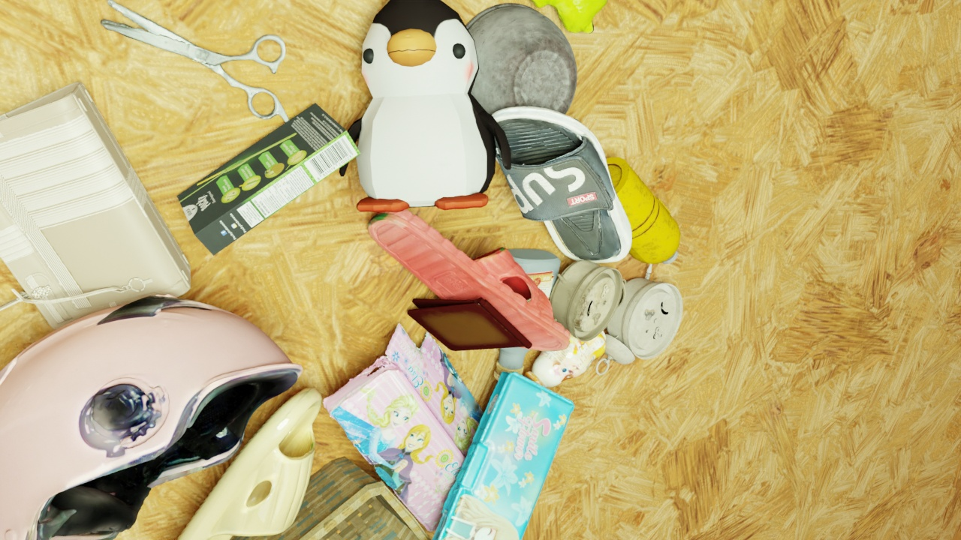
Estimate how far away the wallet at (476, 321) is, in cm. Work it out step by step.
Edges: (407, 312), (530, 347)
Physical span parallel to the image plane ≈ 13.8 cm
Span in the image = √((530 - 407)² + (347 - 312)²) = 128 px
Focal length ≈ 690 px
Distance from the camera = focal length · physical span / span in the image = 690 · 13.8 / 128 = 74.4 cm
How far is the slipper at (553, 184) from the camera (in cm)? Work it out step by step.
Edges: (528, 106), (598, 263)
Physical span parallel to the image plane ≈ 18.2 cm
Span in the image = √((598 - 528)² + (263 - 106)²) = 172 px
Distance from the camera = focal length · physical span / span in the image = 690 · 18.2 / 172 = 73.0 cm
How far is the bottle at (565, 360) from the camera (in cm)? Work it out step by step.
Edges: (526, 376), (605, 334)
Physical span parallel to the image plane ≈ 11.1 cm
Span in the image = √((605 - 526)² + (376 - 334)²) = 89 px
Distance from the camera = focal length · physical span / span in the image = 690 · 11.1 / 89 = 86.1 cm
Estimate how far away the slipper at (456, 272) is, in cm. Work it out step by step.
Edges: (371, 219), (567, 345)
Physical span parallel to the image plane ≈ 24.6 cm
Span in the image = √((567 - 371)² + (345 - 219)²) = 233 px
Distance from the camera = focal length · physical span / span in the image = 690 · 24.6 / 233 = 72.8 cm
